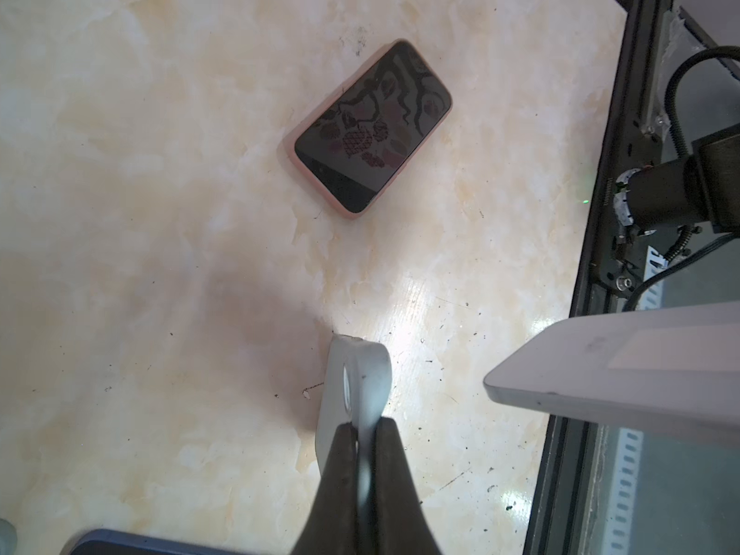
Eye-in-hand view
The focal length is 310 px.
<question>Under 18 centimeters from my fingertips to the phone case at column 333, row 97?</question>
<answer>no</answer>
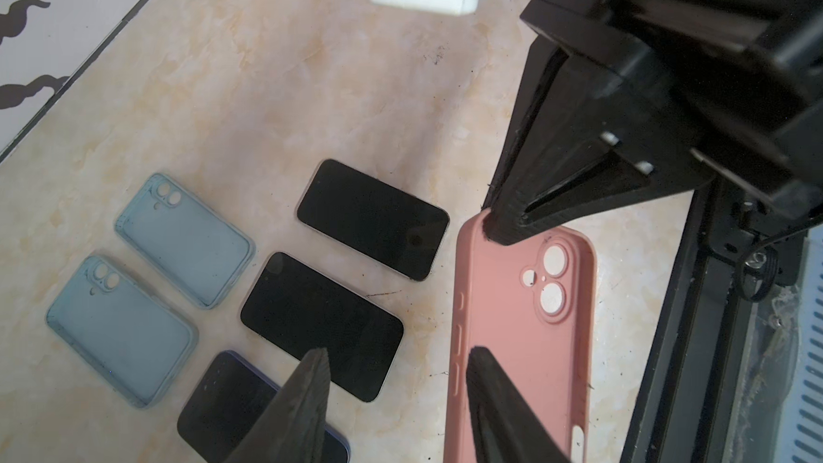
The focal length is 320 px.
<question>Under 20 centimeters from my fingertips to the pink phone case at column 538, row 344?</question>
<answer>yes</answer>
